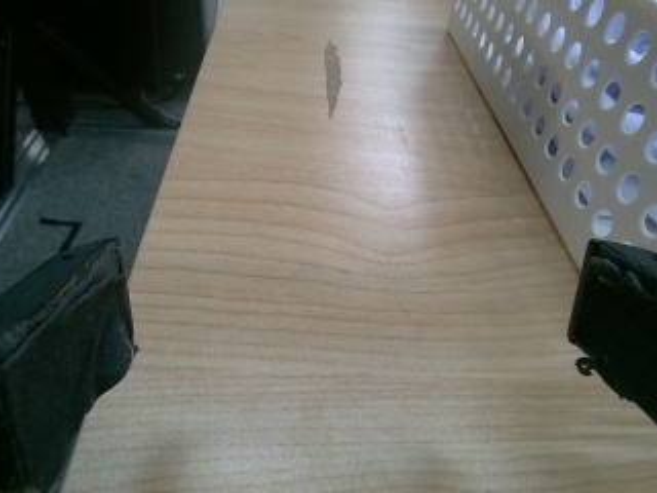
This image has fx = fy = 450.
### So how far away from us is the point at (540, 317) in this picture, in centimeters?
It's about 15.3 cm away.

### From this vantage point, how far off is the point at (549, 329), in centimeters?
Its depth is about 14.9 cm.

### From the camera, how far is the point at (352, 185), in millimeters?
The camera is 188 mm from the point at (352, 185).

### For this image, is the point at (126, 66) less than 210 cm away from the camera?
yes

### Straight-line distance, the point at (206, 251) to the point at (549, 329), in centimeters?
The distance is about 11.7 cm.

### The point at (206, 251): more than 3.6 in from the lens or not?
yes

